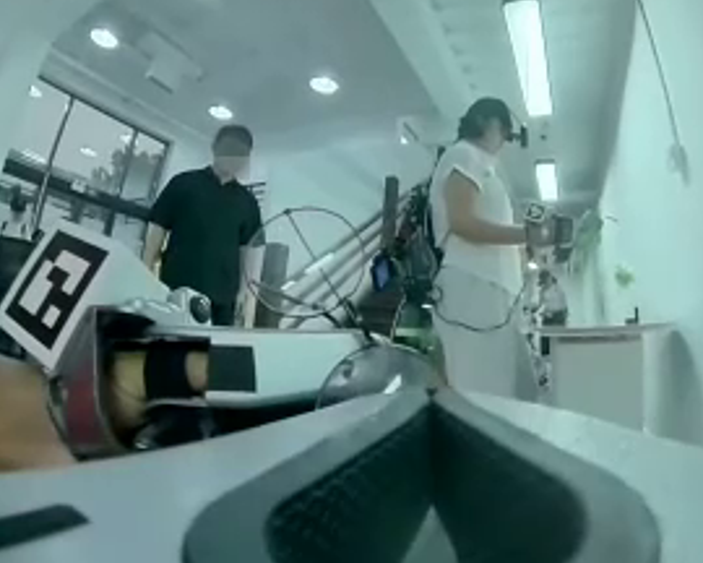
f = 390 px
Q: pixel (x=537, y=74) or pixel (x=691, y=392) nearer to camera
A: pixel (x=691, y=392)
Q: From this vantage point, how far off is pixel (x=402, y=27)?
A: 1.96 m
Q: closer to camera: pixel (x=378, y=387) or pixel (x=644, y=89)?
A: pixel (x=378, y=387)
